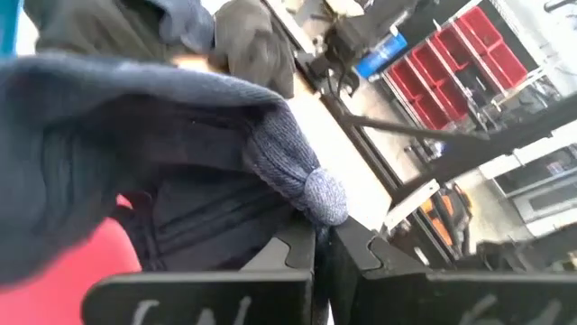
**Question:** Is the red bin at pixel (x=62, y=280) nearer the camera than the surface at (x=253, y=144), or is it the reverse?
**Answer:** the surface at (x=253, y=144)

**Question:** Give me the direct distance from the surface at (x=481, y=55) to the red bin at pixel (x=62, y=280). Measure in inches.
**Answer:** Roughly 184.8 in in a straight line.

**Question:** Figure out whether the surface at (x=141, y=147) or the surface at (x=481, y=55) is nearer the camera.
**Answer:** The closer one is the surface at (x=141, y=147).

**Question:** Estimate the distance between the camera and the surface at (x=104, y=199). Measure in inches.
**Answer:** It's roughly 5.6 in from the lens.

**Question:** Is the surface at (x=539, y=154) more distant from the camera than 210 in? (yes/no)
**Answer:** No

**Question:** how far away is the surface at (x=526, y=103) from the camera in this shot
Measure in inches.
**Answer:** Close to 145.6 in.

**Question:** Please report the distance between the lens and the surface at (x=202, y=125). Measure in inches.
**Answer:** 4.6 in, roughly.

